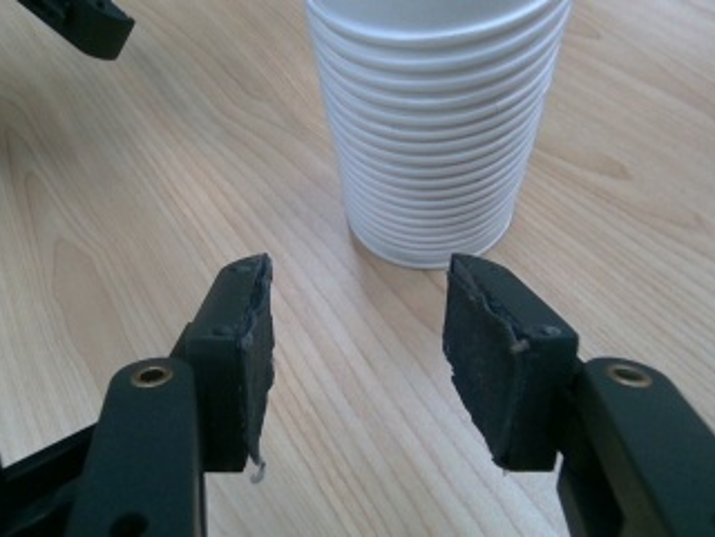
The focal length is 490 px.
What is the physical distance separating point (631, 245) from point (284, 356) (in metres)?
0.144

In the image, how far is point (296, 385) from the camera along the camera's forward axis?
7.28 inches

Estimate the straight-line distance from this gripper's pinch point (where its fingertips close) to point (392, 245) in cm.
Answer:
8.2

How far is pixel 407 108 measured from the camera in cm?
13.1

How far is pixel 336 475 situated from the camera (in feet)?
0.551

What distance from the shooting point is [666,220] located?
0.204 meters

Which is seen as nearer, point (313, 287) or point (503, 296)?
point (503, 296)

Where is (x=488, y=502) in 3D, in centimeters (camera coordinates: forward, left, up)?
(16.0, -4.2, -7.5)

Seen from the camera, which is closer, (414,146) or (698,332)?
(414,146)

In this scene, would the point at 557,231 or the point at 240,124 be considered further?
the point at 240,124

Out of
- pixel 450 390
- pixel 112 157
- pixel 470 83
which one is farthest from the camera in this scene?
pixel 112 157

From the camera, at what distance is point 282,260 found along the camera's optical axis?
21.4 cm

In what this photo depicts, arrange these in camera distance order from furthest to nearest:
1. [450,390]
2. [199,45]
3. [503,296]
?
[199,45] > [450,390] > [503,296]

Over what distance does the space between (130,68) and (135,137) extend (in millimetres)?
64

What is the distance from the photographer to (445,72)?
0.122m

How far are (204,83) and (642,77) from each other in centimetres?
23.0

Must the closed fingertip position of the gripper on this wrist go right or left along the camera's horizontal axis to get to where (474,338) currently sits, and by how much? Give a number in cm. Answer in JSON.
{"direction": "right", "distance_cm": 2.1}

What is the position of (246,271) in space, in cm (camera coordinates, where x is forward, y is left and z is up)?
(9.5, 2.2, -0.1)

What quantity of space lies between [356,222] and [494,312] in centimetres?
12.6

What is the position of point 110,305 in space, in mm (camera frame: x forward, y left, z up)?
(211, 112, -17)

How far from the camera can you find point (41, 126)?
10.94 inches

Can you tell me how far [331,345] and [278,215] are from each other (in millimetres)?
70

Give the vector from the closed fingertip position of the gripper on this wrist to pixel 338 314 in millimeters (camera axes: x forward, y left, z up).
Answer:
(85, 8, -12)

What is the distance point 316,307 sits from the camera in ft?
0.657

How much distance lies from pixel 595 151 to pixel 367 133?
0.133 metres

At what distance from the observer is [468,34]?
0.115m

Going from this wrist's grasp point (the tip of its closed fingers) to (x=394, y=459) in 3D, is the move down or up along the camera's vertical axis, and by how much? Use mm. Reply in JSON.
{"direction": "down", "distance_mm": 59}
